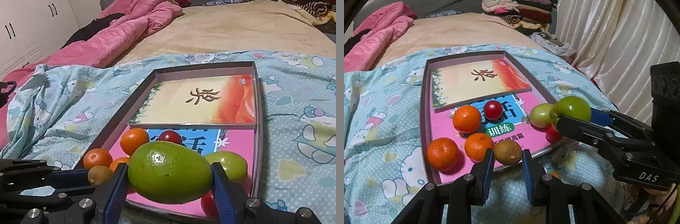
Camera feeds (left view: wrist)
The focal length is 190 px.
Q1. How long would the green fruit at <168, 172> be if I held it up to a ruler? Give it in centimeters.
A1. 5.1 cm

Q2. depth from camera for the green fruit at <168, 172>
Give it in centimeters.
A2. 9.6 cm

